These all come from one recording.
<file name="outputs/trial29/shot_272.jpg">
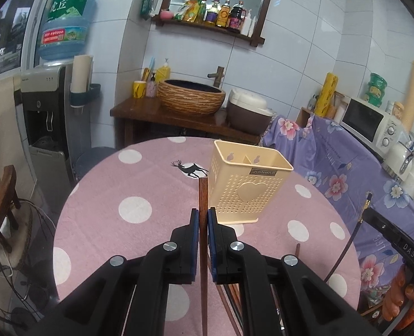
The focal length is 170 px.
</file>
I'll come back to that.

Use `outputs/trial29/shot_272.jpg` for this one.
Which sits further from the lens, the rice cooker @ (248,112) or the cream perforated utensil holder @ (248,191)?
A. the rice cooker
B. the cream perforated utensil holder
A
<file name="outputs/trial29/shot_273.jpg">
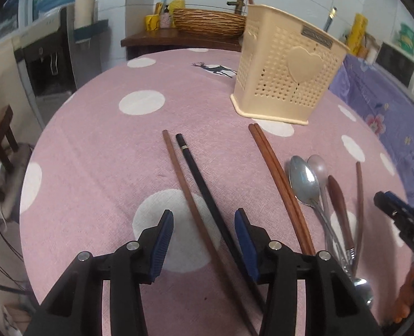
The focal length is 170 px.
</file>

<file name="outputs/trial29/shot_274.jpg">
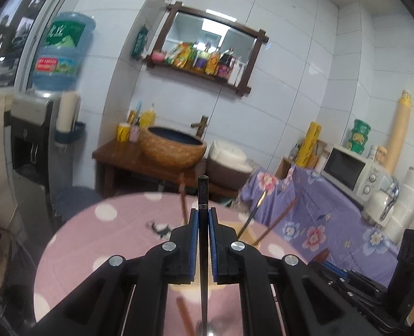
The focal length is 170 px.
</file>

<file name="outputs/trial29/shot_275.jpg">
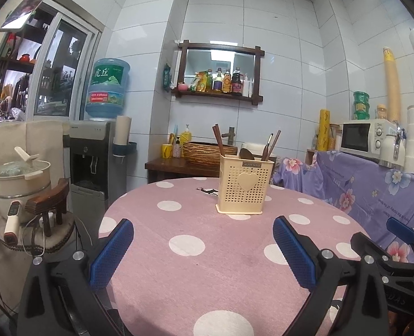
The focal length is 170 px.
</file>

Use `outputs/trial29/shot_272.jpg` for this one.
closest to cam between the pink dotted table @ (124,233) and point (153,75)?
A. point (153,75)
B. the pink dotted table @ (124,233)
B
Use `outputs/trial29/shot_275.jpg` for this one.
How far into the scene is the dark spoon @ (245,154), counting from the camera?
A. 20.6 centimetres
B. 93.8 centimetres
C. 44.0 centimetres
C
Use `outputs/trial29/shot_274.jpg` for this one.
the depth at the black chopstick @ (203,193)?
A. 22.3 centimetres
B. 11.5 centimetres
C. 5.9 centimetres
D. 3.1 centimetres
B
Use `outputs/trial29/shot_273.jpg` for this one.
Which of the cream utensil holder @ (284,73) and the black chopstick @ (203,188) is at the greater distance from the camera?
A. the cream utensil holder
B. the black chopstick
A
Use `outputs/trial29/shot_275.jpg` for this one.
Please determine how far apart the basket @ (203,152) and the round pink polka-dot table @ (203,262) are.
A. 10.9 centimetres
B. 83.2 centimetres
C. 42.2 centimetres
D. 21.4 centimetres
B
